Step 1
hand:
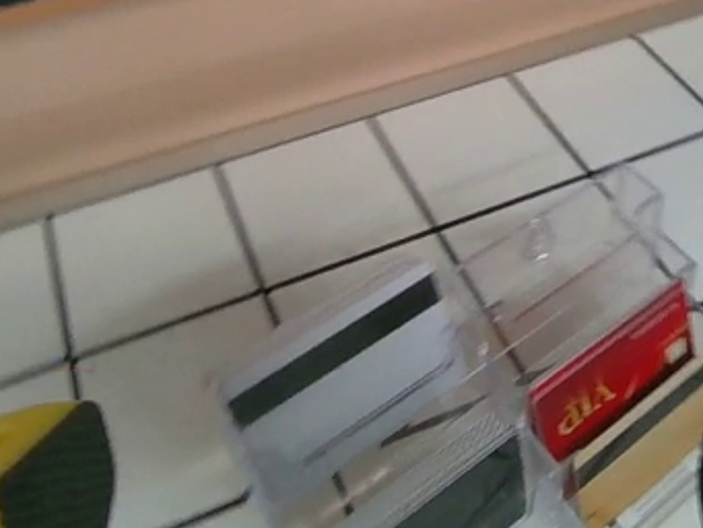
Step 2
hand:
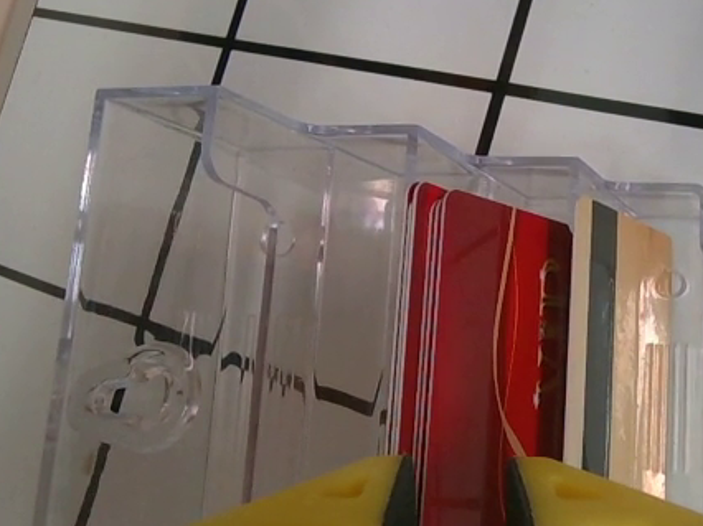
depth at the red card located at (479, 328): 11.3 centimeters
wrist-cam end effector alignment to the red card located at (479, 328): right: 0.3 centimeters, up: 1.0 centimeters
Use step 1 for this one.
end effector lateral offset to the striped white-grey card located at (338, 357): left: 2.1 centimeters
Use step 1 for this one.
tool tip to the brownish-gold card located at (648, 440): 27.3 centimeters
